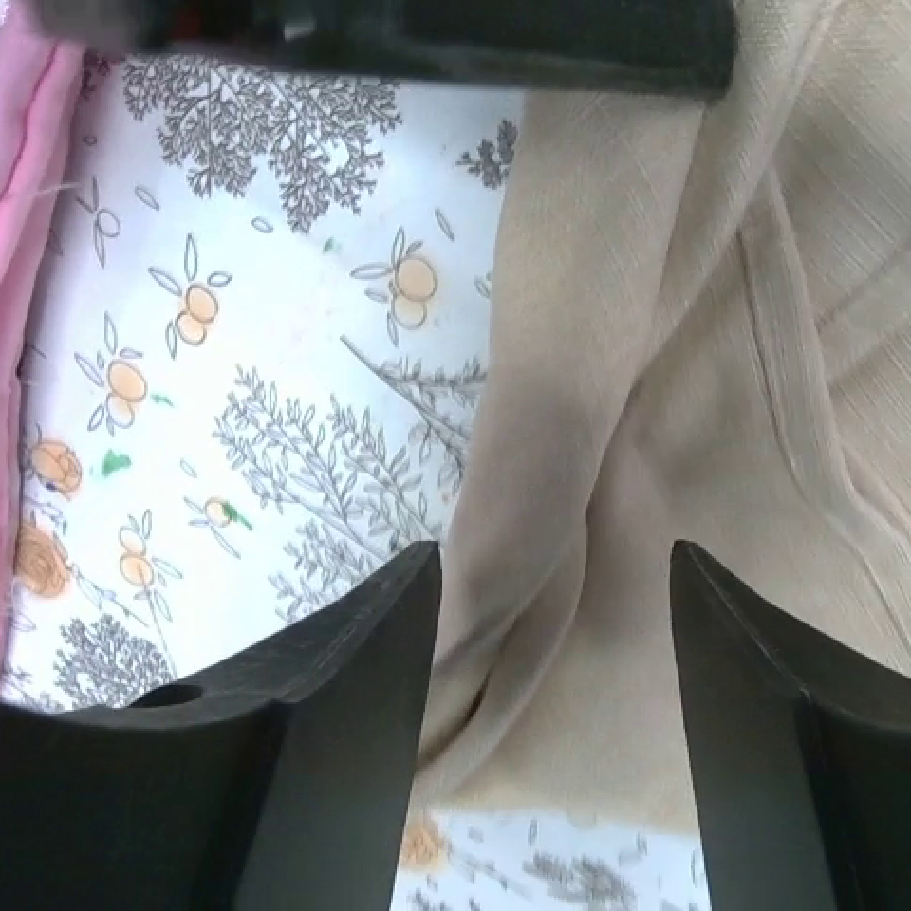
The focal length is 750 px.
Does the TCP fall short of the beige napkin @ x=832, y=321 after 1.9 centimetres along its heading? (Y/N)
Y

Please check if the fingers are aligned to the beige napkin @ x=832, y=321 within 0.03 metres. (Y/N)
N

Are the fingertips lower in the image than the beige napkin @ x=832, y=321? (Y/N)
Y

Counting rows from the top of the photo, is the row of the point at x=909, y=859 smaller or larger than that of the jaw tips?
larger

